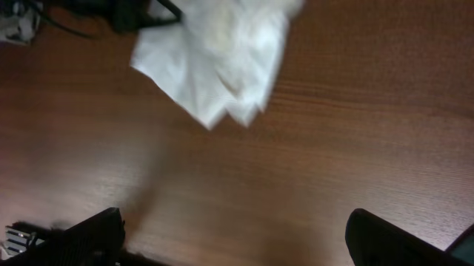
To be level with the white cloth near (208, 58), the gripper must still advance 31.5 cm.
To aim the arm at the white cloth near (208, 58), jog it 4.3 cm to the left and 2.2 cm up.
